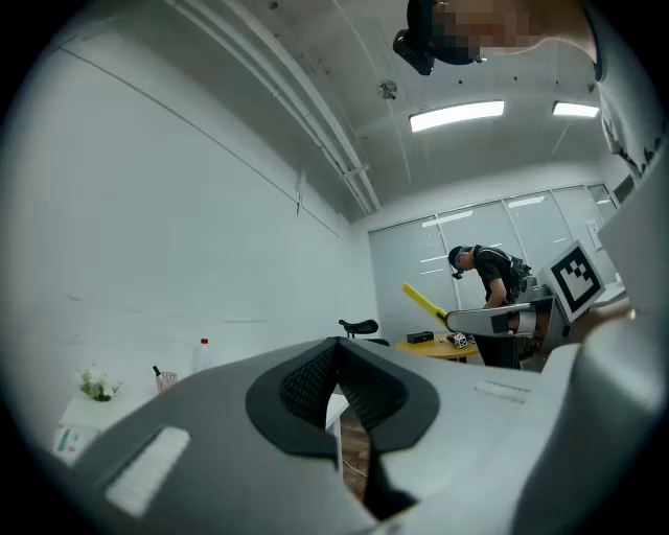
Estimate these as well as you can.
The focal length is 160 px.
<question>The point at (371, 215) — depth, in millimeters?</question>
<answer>2451 mm</answer>
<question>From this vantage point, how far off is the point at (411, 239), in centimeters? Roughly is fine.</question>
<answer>208 cm</answer>
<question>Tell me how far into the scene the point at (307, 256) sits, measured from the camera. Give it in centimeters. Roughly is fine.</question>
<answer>141 cm</answer>
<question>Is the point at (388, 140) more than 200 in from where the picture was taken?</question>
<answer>no</answer>
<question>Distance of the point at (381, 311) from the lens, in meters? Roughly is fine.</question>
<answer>2.03 m</answer>
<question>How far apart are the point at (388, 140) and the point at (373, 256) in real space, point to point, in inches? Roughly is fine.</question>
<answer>75 in</answer>
